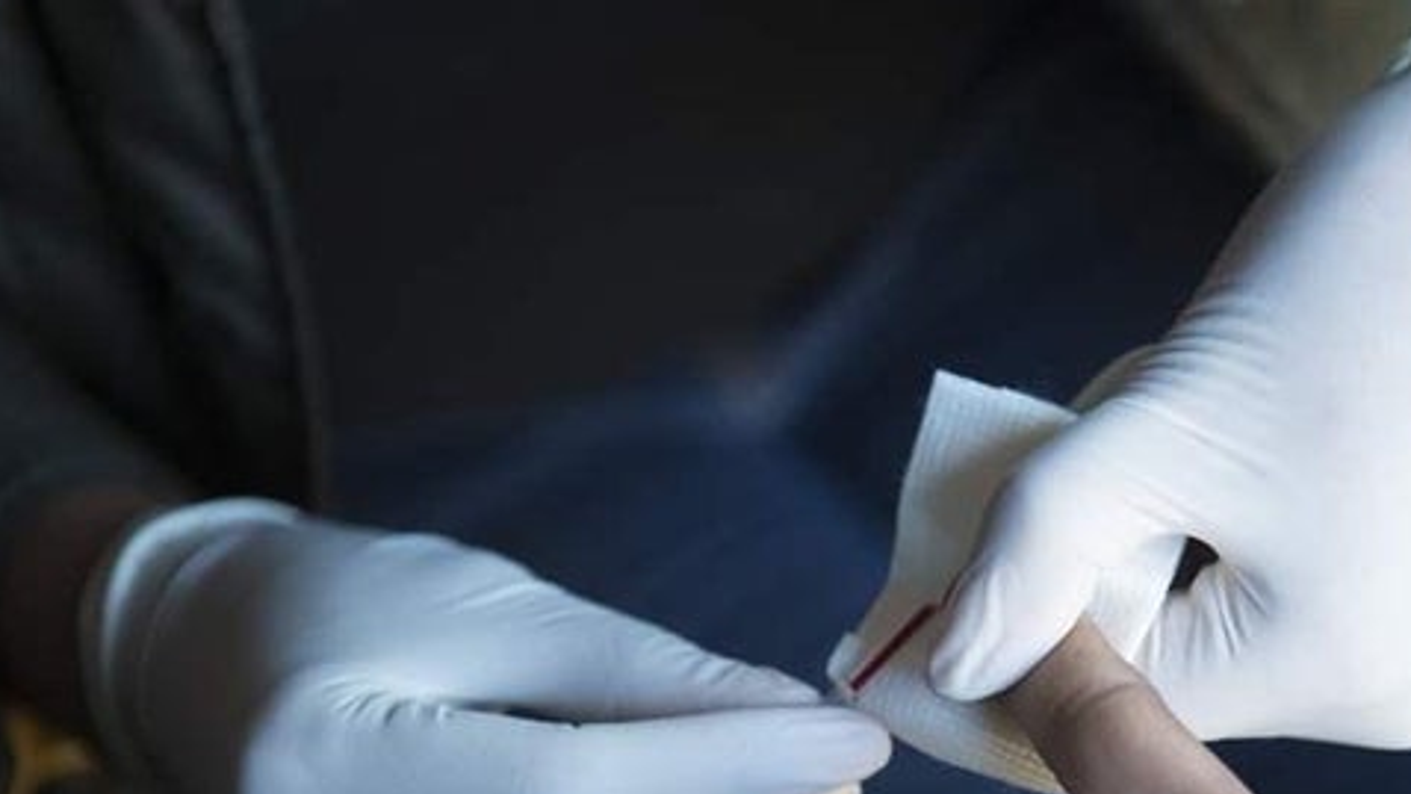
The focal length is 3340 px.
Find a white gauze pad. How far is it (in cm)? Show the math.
Location: (934, 565)
Edge pixels: (943, 760), (999, 388)
Size in the image = sqrt((999 - 943)^2 + (760 - 388)^2) = 376 px
True size ≈ 6.7 cm
Depth = focal length * true size / size in the image = 3340 * 6.7 / 376 = 59.5 cm
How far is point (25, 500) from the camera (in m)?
0.677
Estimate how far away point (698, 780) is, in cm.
59.3
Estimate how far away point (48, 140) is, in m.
0.669
